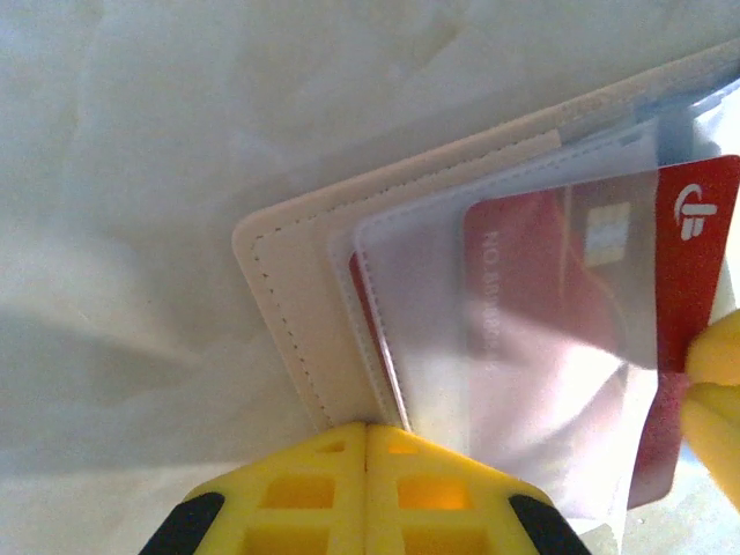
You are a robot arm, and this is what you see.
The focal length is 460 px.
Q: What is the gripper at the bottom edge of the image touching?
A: The tan card holder
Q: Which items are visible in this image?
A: A tan card holder with clear sleeves, a red card with a chip, yellow gripper parts and a pale surface are visible.
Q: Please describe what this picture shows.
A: A yellow gripper touches a tan card holder with clear sleeves on a pale surface, while yellow fingertips at the right reach a red card that is partly out of a sleeve.
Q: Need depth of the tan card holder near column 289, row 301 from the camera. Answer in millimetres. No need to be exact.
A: 82 millimeters.
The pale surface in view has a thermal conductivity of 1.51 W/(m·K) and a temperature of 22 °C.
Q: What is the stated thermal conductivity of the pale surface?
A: 1.51 W/(m·K)
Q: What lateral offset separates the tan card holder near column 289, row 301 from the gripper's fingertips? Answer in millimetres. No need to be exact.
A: Left: 14 millimeters.
